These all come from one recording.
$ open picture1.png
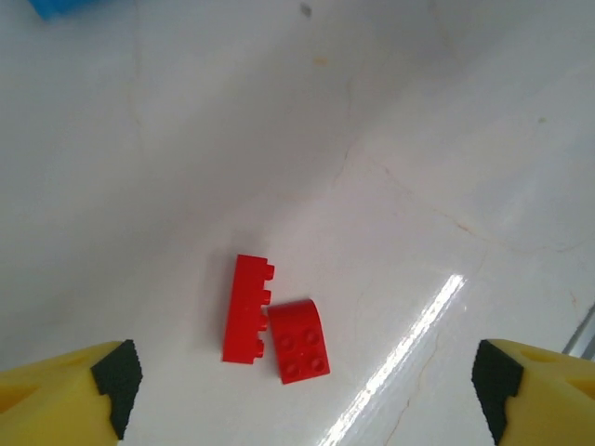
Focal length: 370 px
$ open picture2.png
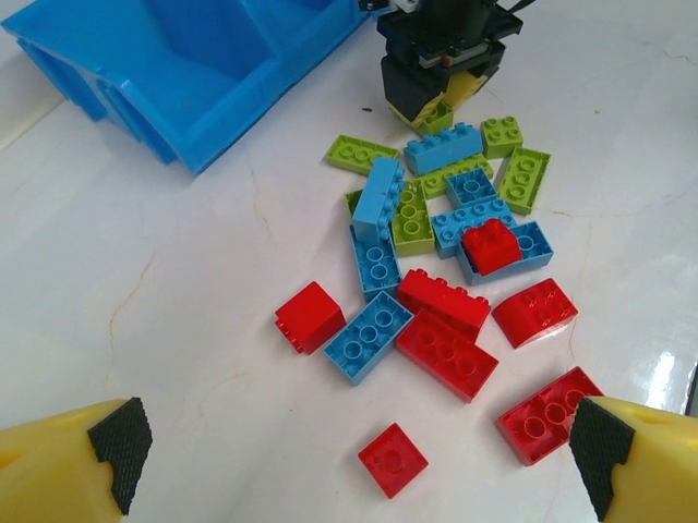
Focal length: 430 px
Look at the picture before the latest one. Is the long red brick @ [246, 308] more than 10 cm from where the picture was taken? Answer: Yes
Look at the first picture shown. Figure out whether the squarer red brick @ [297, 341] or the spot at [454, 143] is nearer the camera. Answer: The squarer red brick @ [297, 341]
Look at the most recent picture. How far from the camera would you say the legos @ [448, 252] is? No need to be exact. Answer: Approx. 34 cm
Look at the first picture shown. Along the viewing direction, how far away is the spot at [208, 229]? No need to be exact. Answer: Approx. 25 cm
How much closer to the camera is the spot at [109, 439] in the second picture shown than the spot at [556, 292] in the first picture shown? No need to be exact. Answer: 21 cm
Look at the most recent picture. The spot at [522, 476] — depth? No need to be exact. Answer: Approx. 27 cm
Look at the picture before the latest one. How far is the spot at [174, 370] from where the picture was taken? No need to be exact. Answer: Approx. 23 cm
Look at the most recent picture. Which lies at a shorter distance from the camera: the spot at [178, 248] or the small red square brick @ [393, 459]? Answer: The small red square brick @ [393, 459]
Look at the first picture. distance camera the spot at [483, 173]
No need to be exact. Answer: Approx. 30 cm
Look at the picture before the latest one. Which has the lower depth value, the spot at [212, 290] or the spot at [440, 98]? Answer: The spot at [212, 290]
